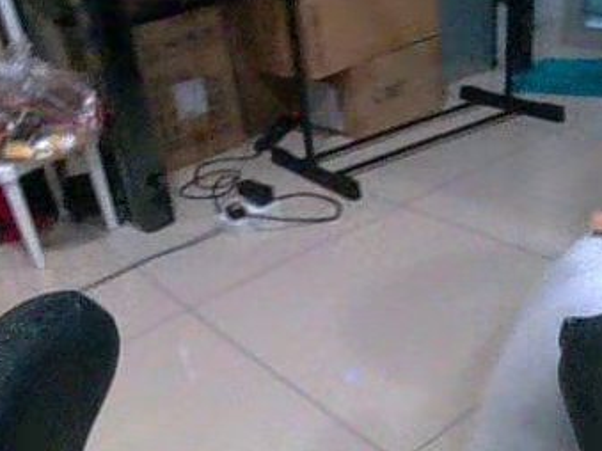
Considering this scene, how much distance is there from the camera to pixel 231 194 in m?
1.626

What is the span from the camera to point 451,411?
99.5cm

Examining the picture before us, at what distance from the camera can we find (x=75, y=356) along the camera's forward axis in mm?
85

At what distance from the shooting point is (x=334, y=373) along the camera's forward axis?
43.25 inches

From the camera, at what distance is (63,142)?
145.3cm

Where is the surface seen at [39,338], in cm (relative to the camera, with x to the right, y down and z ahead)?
(-2.9, 1.3, 8.1)

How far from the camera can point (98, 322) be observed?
9.3 cm

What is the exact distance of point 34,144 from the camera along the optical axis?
1.441m

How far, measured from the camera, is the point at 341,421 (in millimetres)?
1004

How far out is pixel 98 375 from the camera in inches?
3.62
